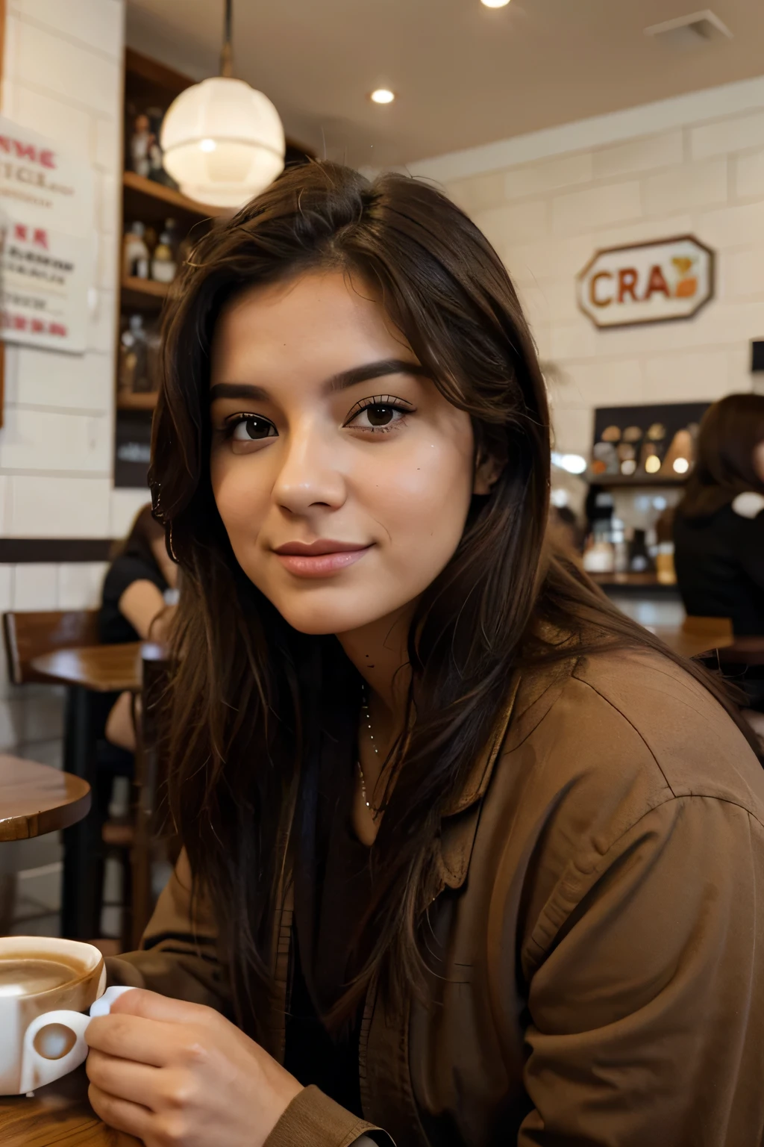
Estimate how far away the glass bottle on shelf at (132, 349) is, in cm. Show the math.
Edge pixels: (132, 315), (135, 392)
Actual size ≈ 30.8 cm
Apparent size = √((135 - 132)² + (392 - 315)²) = 77 px
Focal length ≈ 930 px
Distance = focal length × actual size / apparent size = 930 × 30.8 / 77 = 372.0 cm
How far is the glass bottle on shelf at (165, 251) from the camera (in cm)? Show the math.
Edge pixels: (170, 218), (162, 282)
Actual size ≈ 26.9 cm
Apparent size = √((170 - 162)² + (282 - 218)²) = 64 px
Distance = focal length × actual size / apparent size = 930 × 26.9 / 64 = 390.9 cm
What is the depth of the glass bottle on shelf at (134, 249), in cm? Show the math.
Edge pixels: (136, 221), (136, 277)
Actual size ≈ 22.7 cm
Apparent size = 277 - 221 = 56 px
Distance = focal length × actual size / apparent size = 930 × 22.7 / 56 = 377.0 cm
